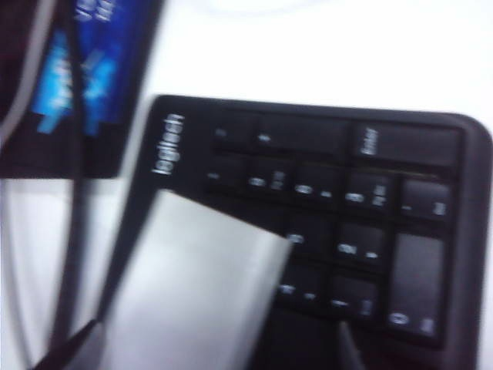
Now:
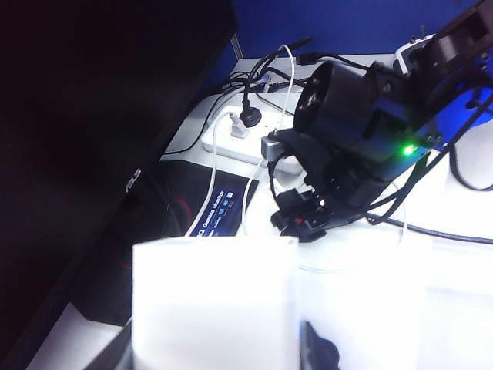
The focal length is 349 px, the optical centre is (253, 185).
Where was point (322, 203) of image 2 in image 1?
out of view
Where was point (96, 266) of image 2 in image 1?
out of view
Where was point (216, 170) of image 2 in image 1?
out of view
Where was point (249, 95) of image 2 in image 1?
out of view
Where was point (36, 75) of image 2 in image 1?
out of view
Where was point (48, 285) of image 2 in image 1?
out of view
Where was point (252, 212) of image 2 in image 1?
out of view
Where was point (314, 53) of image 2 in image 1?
out of view
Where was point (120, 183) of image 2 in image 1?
out of view
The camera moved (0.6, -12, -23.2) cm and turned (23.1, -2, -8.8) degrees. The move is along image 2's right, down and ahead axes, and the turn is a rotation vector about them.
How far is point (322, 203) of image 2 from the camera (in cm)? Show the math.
In image 1: out of view, so can't triangulate
Depth by eye ≈ 36.6 cm
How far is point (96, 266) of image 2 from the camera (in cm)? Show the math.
In image 1: out of view, so can't triangulate
Depth by eye ≈ 49.8 cm
